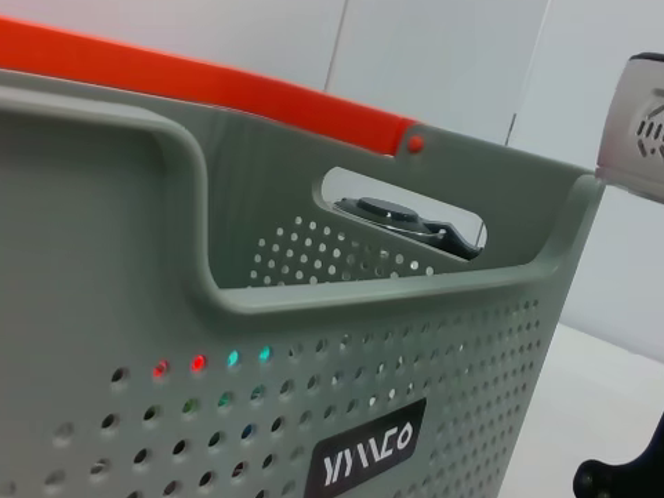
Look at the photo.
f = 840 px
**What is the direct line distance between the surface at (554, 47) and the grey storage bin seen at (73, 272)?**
About 86.4 cm

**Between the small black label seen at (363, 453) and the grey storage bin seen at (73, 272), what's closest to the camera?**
The grey storage bin

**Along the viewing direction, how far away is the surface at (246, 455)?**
About 20.9 cm

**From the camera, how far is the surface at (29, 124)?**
About 13.3 cm

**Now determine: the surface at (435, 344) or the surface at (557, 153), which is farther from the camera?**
The surface at (557, 153)

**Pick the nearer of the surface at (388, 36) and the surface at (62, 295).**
The surface at (62, 295)

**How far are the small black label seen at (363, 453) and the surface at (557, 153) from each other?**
About 74.8 cm

